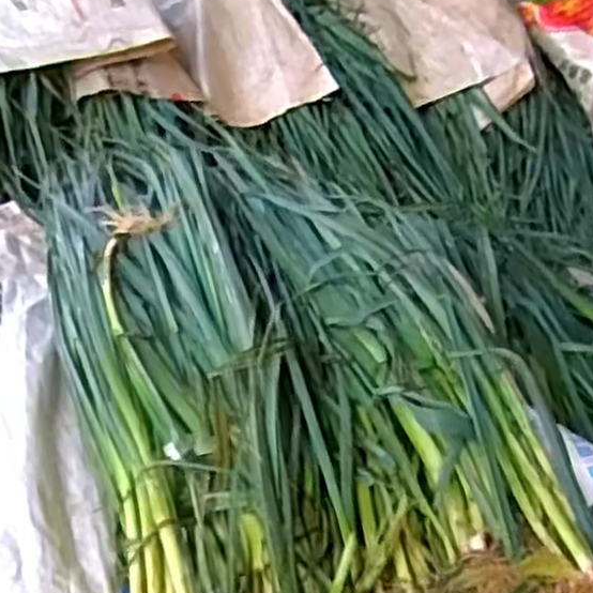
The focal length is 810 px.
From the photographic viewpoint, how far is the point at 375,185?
1277 mm

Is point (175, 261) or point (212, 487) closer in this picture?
point (212, 487)

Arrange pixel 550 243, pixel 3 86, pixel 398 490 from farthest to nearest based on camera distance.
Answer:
1. pixel 550 243
2. pixel 3 86
3. pixel 398 490

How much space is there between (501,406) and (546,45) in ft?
3.56

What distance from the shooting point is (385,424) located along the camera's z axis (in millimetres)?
653

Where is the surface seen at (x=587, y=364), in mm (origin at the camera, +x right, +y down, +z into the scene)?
(349, 83, 997)

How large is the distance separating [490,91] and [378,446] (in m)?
0.95

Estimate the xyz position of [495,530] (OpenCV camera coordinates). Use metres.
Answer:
(0.142, 0.168, 0.583)

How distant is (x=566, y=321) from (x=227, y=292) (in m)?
0.52

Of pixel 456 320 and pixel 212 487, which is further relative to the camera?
pixel 456 320

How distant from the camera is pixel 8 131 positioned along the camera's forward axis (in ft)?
3.57

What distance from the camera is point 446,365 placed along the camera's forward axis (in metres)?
0.67

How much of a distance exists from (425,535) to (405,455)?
0.07 m

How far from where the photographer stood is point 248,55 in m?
1.36

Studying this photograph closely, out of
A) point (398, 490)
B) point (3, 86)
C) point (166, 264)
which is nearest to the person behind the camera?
point (398, 490)

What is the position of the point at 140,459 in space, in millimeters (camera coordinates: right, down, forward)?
(-116, 121, 593)

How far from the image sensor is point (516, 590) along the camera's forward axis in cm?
54.6

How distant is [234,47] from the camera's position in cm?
136.6

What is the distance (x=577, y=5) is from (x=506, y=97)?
11.61 inches

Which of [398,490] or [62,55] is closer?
[398,490]

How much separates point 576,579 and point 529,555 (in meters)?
0.03

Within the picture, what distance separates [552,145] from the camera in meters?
1.42

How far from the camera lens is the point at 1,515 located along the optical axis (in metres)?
0.56
